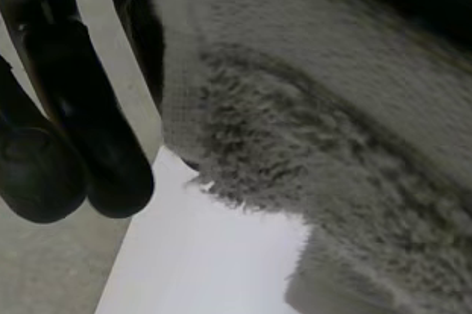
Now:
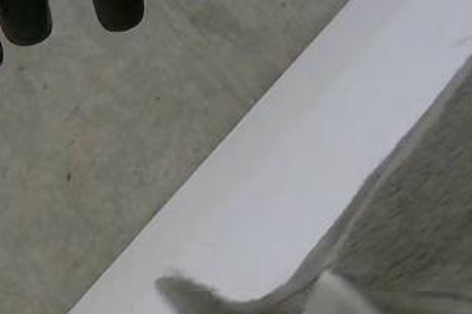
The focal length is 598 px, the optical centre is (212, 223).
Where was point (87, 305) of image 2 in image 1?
[133, 245]
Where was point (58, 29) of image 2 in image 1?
out of view
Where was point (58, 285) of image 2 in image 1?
[95, 236]
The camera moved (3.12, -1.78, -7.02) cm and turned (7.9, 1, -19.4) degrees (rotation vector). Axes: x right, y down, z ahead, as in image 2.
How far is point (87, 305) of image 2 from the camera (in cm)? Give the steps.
In image 1: (133, 245)
Lens distortion: small
With the camera's turn undone = (133, 245) rotated by (-7.9, -1, 19.4) degrees = (105, 297)
Parallax in x = 105 - 87 = 18 px
Pixels from centre = 105 - 212 = -107 px
Depth = (focal length * move right - pixels from centre * move ahead) / parallax = (598 * 3.12 - (-107) * (-7.02)) / 18 = (1865.76 - 751.14) / 18 = 1114.62 / 18 = 61.9 cm
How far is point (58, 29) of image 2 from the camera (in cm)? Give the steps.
In image 1: out of view, so can't triangulate
Estimated depth: about 62.1 cm
